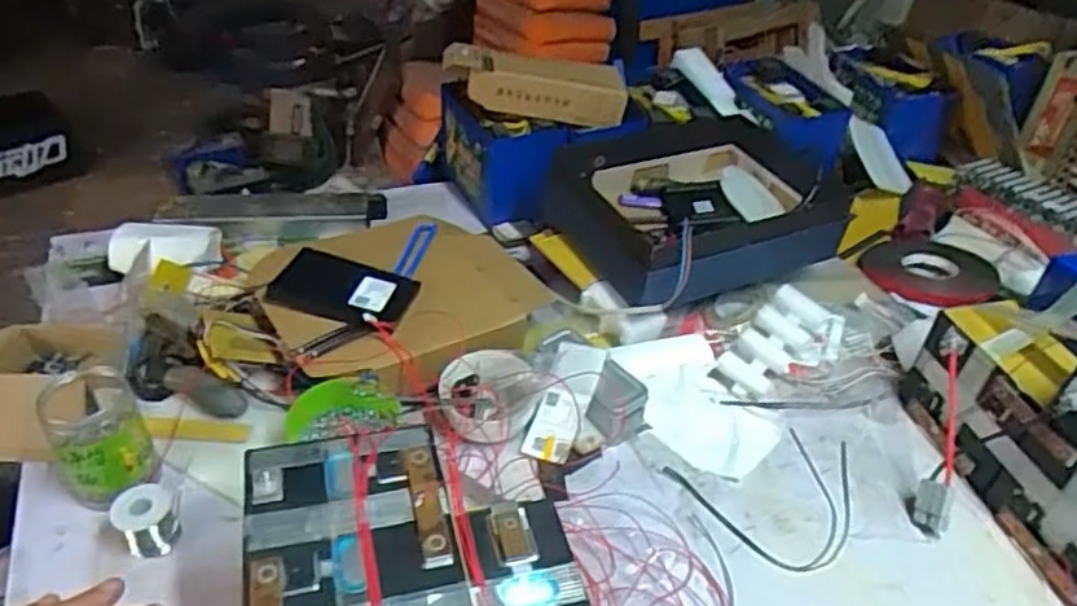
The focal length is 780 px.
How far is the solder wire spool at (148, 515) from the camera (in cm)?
77.8
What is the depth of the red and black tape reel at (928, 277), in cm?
116.9
